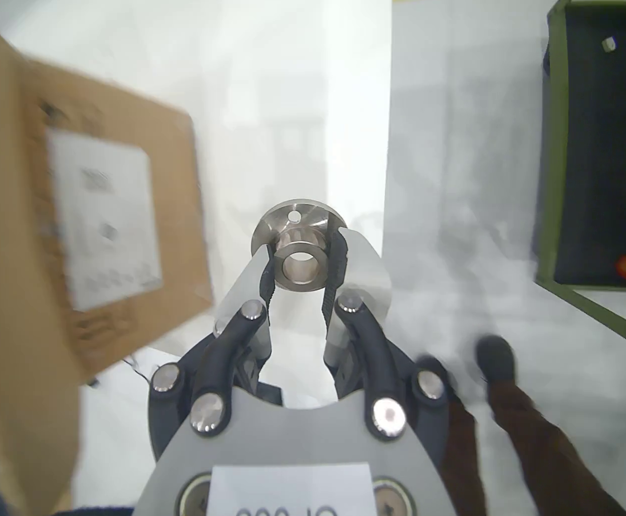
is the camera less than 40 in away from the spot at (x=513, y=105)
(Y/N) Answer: Y
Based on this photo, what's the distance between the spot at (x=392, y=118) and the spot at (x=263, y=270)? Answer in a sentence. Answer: The 3D distance between the spot at (x=392, y=118) and the spot at (x=263, y=270) comes to 32.0 in.
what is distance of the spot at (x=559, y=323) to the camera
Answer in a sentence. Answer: Measured from the camera, the spot at (x=559, y=323) is 28.4 in away.
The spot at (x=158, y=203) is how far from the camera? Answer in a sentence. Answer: The camera is separated from the spot at (x=158, y=203) by 9.0 in.
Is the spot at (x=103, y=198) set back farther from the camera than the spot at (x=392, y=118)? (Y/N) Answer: N
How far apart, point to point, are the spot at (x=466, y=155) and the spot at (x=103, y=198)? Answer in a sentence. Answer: The 3D distance between the spot at (x=466, y=155) and the spot at (x=103, y=198) comes to 33.5 in.
